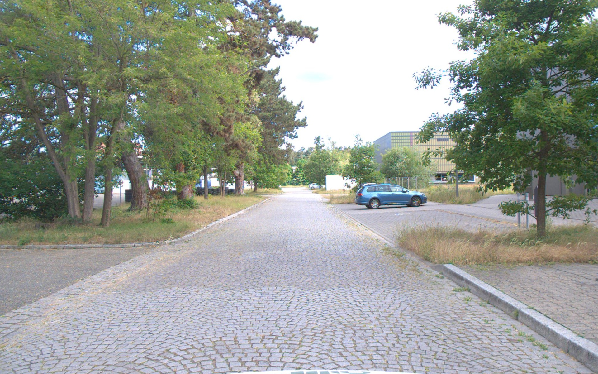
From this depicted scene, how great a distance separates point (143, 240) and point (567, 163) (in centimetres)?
1105

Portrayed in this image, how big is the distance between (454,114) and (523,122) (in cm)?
158

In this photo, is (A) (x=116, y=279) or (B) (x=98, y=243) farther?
(B) (x=98, y=243)

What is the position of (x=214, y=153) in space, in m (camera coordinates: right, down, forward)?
(-7.06, -2.32, 39.60)

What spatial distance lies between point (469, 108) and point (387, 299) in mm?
5672

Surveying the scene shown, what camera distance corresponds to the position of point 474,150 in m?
11.5

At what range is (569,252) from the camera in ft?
28.6

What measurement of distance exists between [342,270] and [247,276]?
1.71 m

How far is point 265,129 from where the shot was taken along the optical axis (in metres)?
46.2

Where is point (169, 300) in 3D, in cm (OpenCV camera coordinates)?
(-178, 148, 668)

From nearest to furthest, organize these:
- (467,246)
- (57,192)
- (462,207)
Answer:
(467,246) → (57,192) → (462,207)

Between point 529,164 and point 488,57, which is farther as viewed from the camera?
point 529,164

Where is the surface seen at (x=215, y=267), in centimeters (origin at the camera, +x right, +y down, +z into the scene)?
(-164, 148, 931)

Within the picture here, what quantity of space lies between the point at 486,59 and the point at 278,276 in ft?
18.2

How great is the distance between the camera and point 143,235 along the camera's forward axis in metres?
14.3

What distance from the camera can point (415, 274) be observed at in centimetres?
839

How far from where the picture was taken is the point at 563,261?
8.49 metres

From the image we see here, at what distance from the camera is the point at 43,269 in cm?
976

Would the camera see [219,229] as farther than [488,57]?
Yes

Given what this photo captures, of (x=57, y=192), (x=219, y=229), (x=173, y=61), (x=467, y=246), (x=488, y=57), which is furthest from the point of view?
(x=219, y=229)

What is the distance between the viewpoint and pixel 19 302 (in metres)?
7.09

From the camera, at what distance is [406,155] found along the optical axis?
79.3 metres

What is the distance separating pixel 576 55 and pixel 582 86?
7.39ft
